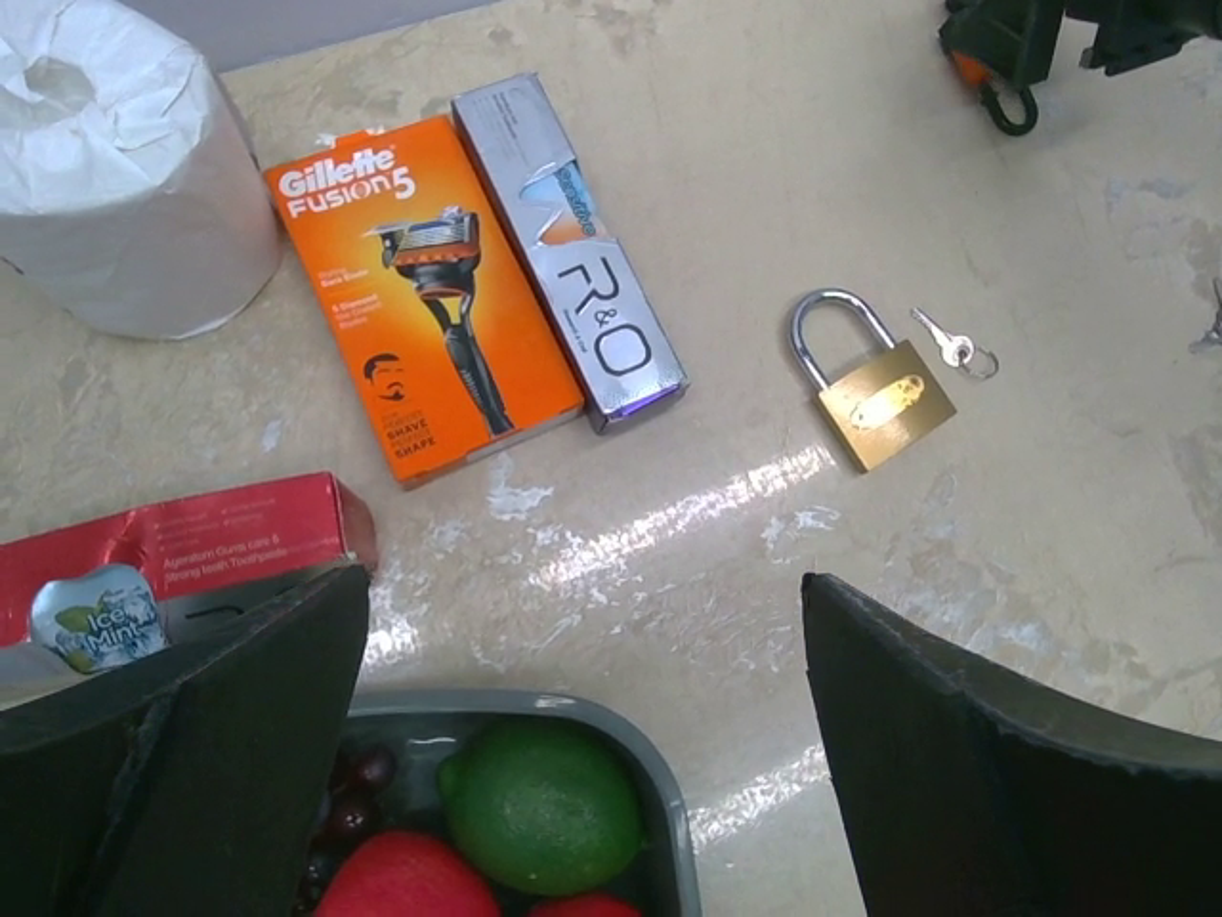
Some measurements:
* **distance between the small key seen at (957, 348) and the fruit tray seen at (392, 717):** 36.1 cm
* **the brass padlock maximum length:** 10.0 cm
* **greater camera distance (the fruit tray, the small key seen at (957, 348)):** the small key
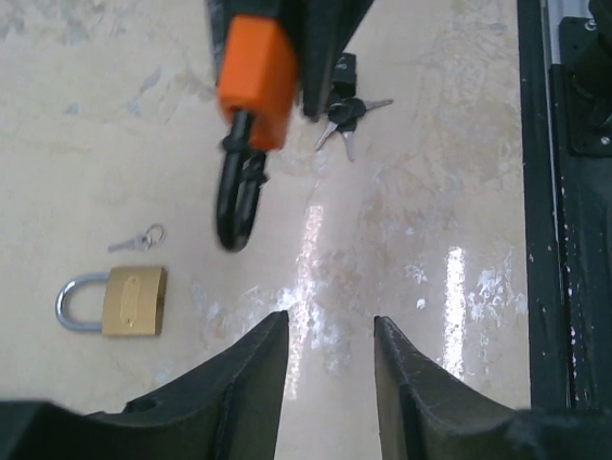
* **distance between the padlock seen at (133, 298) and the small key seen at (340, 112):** 28.9 cm
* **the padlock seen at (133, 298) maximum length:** 10.5 cm
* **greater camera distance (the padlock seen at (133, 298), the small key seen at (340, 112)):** the small key
